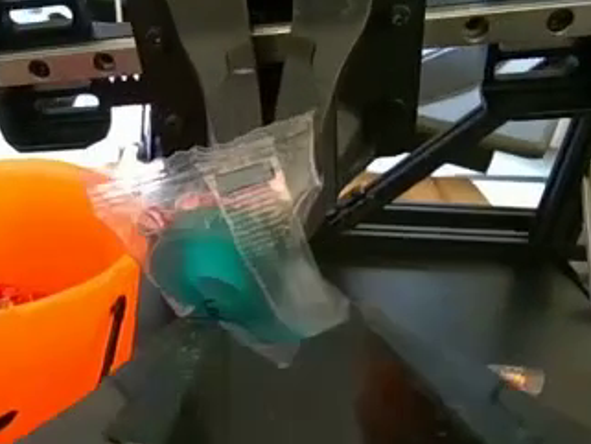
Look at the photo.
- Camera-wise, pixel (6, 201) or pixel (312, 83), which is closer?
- pixel (312, 83)
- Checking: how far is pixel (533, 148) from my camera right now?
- 71.1 centimeters
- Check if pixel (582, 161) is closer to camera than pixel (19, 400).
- no
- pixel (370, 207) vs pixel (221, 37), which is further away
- pixel (370, 207)
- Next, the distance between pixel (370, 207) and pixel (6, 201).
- 32.9 centimeters
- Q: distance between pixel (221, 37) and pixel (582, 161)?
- 51.4 centimeters
